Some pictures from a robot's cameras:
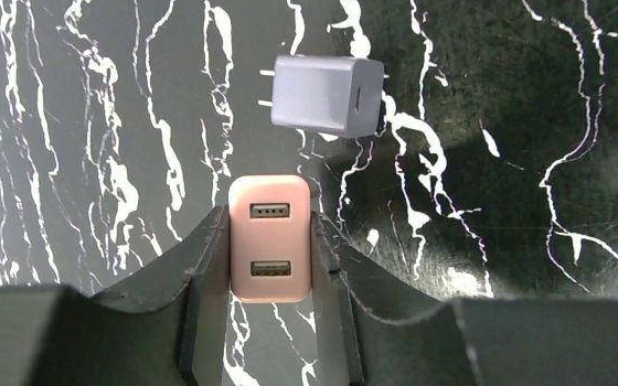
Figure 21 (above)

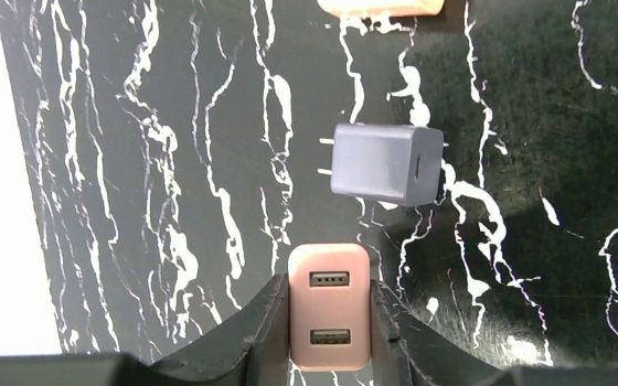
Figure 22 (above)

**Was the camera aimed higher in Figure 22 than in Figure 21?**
Yes

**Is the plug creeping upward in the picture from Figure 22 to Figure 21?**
Yes

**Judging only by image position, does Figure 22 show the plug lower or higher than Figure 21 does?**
Lower

